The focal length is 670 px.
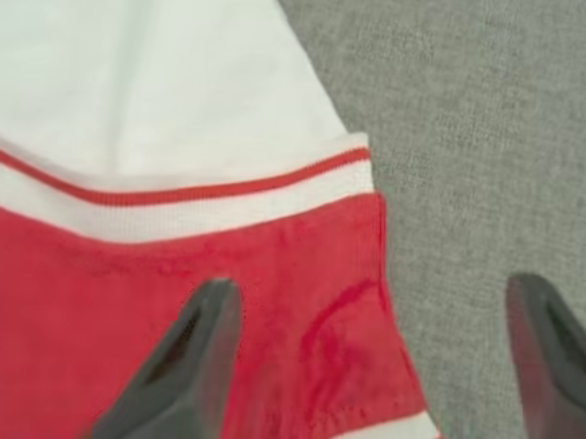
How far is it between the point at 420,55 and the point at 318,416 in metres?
0.120

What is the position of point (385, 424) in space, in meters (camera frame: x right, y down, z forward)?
(0.021, 0.048, 0.150)

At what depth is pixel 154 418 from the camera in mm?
79

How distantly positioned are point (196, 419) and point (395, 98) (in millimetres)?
143

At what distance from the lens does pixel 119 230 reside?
0.173m

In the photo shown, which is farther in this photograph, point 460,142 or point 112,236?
point 460,142

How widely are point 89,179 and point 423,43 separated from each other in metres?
0.112

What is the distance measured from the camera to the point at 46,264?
0.557 ft

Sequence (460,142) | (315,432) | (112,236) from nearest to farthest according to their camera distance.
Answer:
(315,432), (112,236), (460,142)

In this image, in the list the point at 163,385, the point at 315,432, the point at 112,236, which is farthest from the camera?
the point at 112,236

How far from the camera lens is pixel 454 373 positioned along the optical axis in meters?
0.173

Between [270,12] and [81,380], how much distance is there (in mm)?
114

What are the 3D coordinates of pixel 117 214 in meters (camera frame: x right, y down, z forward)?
(-0.045, -0.001, 0.174)

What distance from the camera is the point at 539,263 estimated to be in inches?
7.35

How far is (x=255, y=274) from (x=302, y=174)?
0.029m

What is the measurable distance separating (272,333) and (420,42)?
110 mm

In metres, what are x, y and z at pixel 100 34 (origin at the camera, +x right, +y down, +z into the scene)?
(-0.054, -0.052, 0.192)

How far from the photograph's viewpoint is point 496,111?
8.09 inches

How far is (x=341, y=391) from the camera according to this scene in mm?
154

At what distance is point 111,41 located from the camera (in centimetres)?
19.1

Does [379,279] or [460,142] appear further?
[460,142]

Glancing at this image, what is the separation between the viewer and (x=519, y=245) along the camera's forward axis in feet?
0.618
